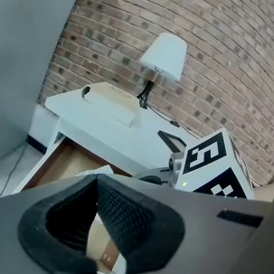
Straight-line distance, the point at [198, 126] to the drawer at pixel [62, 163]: 82.6cm.
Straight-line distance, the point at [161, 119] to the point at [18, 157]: 98.6cm.
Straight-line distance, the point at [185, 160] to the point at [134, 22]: 80.0cm.
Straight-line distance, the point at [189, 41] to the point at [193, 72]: 17.8cm.
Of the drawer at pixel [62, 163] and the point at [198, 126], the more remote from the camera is the point at [198, 126].
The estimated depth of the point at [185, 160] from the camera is 17.6cm.
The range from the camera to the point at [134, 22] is 61.9cm.
